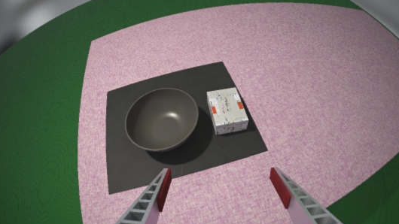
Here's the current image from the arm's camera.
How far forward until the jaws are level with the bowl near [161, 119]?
Close to 329 mm.
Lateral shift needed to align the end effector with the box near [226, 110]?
About 32 mm right, I think.
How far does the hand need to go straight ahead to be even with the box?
Around 298 mm forward.
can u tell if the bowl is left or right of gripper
Should be left.
